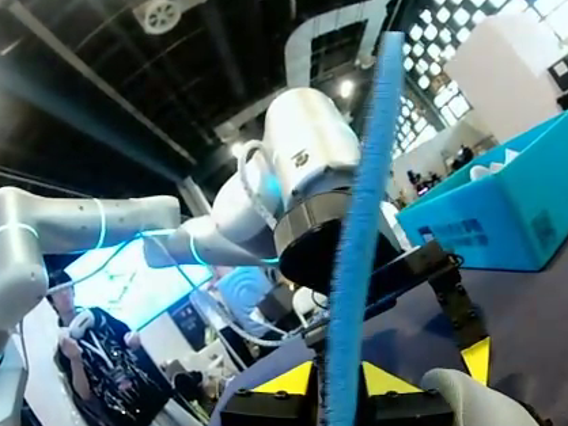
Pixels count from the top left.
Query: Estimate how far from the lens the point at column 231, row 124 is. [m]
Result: about 6.493 m
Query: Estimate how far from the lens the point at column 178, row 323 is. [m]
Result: about 4.230 m
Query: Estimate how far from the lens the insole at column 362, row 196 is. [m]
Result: about 0.073 m
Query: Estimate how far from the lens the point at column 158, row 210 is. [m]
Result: about 0.609 m
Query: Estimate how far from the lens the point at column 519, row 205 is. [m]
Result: about 0.256 m
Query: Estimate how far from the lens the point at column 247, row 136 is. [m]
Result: about 6.862 m
